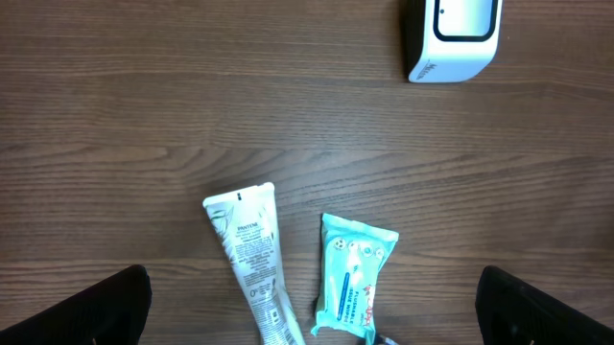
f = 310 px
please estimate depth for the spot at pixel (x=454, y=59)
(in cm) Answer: Roughly 34.3 centimetres.
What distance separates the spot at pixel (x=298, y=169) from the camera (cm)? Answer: About 36.8 centimetres.
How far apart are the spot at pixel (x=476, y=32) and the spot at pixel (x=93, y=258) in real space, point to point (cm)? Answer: 47.9 centimetres
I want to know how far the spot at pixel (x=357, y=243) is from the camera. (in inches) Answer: Close to 13.6 inches.
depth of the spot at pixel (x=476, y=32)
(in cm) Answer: Close to 33.7 centimetres.
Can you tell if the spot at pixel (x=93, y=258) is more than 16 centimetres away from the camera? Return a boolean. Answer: true
